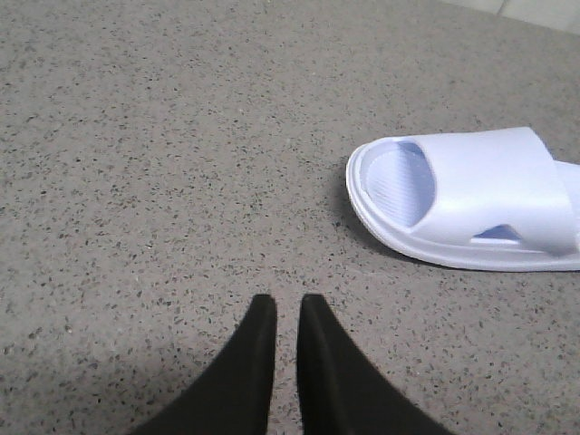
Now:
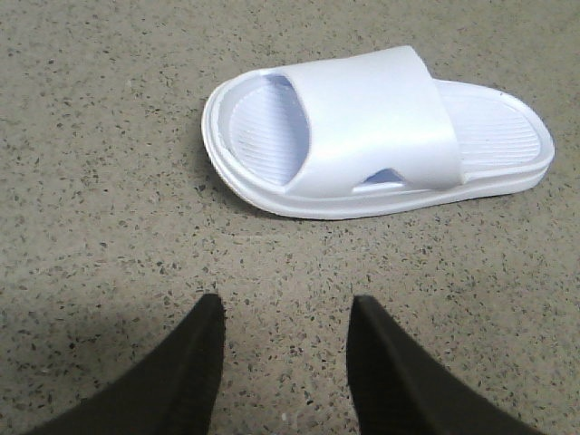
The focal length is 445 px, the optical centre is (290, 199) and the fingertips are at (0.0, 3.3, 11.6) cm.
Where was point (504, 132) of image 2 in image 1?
out of view
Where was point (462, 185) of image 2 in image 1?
[577, 253]
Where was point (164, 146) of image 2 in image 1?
[311, 189]
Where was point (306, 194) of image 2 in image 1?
[428, 237]
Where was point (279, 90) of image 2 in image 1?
[407, 155]
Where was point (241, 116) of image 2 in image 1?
[375, 170]
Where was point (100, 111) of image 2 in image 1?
[266, 159]
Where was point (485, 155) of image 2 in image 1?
out of view
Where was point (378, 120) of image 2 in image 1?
[497, 182]
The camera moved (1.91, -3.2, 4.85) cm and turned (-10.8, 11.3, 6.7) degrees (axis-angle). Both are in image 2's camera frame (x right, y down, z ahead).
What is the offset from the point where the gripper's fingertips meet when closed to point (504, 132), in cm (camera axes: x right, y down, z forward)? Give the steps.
In image 1: out of view, so can't triangulate
Depth ~ 29.8 cm
Right of the camera ~ 14.1 cm
Down from the camera ~ -4.4 cm
From the fingertips = (right, down, depth) - fingertips = (14.1, -4.4, 29.8) - (0.0, 3.3, 11.6) = (14.1, -7.7, 18.2) cm
Is that point where the fingertips would close? no
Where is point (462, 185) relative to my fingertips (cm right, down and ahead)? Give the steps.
In image 1: (577, 253)
Lens distortion: small
Without the rotation = (577, 253) rotated by (10.8, -11.3, -6.7) degrees = (465, 142)
Parallax in y = 142 - 185 = -43 px
Pixels from centre = 142 - 199 = -57 px
Depth = (focal length * move down - pixels from centre * move ahead) / parallax = (445 * (-3.2) - (-57) * 4.85) / (-43) = (-1424 - (-276.45)) / (-43) = -1147.55 / (-43) = 26.7 cm
Right of the camera = (x - centre x) * depth / focal length = (462 - 290) * 26.7 / 445 = 10.3 cm
Down from the camera = (y - centre y) * depth / focal length = (185 - 199) * 26.7 / 445 = -0.8 cm
From the fingertips = (right, down, depth) - fingertips = (10.3, -0.8, 26.7) - (0.0, 3.3, 11.6) = (10.3, -4.1, 15.1) cm
Is that point where the fingertips would close? no
